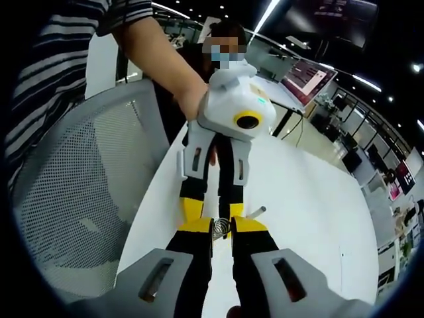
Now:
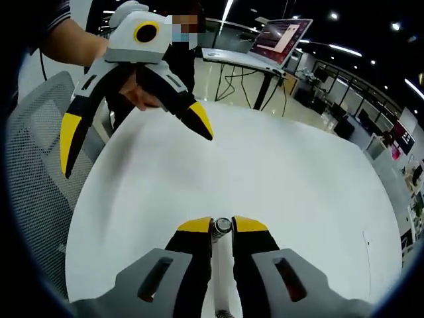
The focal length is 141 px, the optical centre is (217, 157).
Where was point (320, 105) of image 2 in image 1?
[333, 132]
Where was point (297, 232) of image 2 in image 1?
[292, 229]
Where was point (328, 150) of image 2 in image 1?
[327, 180]
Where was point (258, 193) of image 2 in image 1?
[273, 201]
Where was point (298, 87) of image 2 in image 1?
[316, 112]
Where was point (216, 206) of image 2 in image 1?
[249, 204]
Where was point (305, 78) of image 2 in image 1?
[324, 104]
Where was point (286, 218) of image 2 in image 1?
[287, 219]
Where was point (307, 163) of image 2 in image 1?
[307, 187]
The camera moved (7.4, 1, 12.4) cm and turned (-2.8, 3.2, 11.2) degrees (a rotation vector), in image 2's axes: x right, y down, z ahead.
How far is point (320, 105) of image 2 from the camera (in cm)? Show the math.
Match in image 1: (333, 132)
Lens distortion: too large to triangulate
Depth by eye ≈ 352.7 cm
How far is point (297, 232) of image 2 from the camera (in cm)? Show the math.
Match in image 1: (292, 229)
Lens distortion: too large to triangulate
Depth by eye ≈ 16.5 cm
